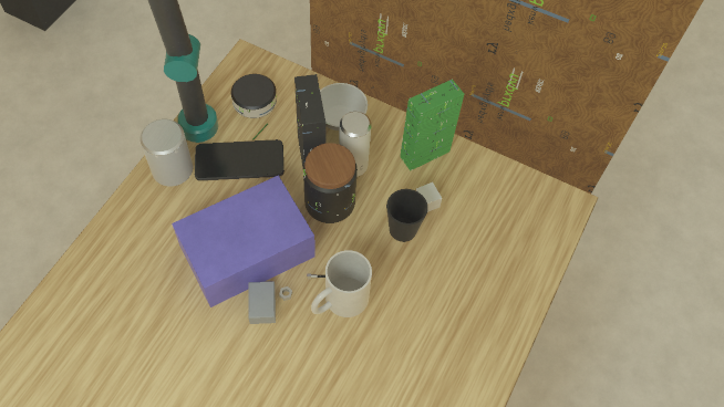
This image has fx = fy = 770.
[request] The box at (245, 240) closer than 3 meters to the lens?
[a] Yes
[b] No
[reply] [a]
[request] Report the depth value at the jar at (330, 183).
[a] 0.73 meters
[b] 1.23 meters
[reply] [b]
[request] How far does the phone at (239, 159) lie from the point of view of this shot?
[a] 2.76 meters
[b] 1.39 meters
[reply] [b]
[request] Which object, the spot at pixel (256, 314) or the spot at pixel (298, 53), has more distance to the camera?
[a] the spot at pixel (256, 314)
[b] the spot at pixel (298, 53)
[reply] [b]
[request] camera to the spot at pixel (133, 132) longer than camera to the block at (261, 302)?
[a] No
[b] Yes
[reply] [b]
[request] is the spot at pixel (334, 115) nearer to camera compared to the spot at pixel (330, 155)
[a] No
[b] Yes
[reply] [a]
